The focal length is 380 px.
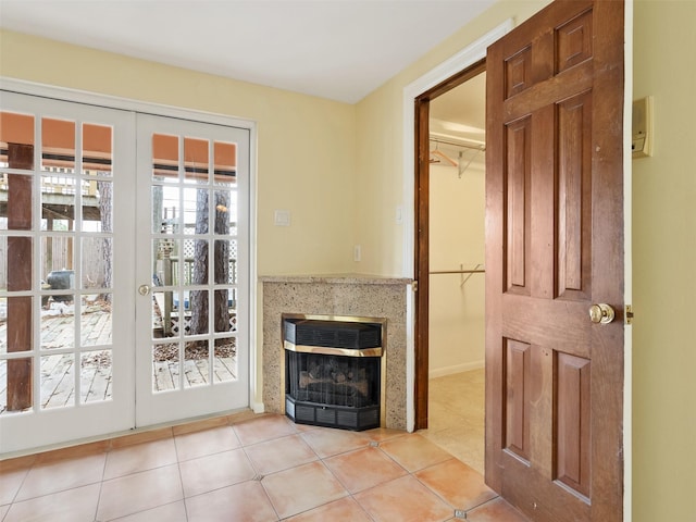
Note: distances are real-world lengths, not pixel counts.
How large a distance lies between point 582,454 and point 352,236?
2221mm

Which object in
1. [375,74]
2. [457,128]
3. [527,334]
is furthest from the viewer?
[457,128]

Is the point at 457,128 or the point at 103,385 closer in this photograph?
the point at 103,385

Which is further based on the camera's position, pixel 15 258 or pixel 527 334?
pixel 15 258

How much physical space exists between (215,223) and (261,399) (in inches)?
54.0

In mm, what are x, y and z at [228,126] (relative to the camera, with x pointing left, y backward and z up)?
(892, -2836, 1007)

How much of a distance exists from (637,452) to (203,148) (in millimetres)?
2954

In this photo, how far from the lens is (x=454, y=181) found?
370 cm

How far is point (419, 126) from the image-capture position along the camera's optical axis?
2.58 meters

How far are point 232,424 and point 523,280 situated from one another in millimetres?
2149

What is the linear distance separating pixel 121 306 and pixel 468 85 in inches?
116

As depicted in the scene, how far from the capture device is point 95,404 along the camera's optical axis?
2463mm

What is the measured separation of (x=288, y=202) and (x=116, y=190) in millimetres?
1160

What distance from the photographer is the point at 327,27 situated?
2162mm

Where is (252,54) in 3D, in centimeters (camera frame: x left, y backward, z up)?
(62, -245, 133)

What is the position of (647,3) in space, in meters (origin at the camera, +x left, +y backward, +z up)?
(-1.08, -1.36, 0.92)

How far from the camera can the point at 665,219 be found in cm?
132

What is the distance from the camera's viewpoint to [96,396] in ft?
8.13

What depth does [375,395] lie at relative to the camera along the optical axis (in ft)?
8.63

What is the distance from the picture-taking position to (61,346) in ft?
7.84

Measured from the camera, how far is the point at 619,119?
4.16 feet

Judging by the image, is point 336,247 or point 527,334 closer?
point 527,334

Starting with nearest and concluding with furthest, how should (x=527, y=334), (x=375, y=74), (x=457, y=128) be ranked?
(x=527, y=334), (x=375, y=74), (x=457, y=128)
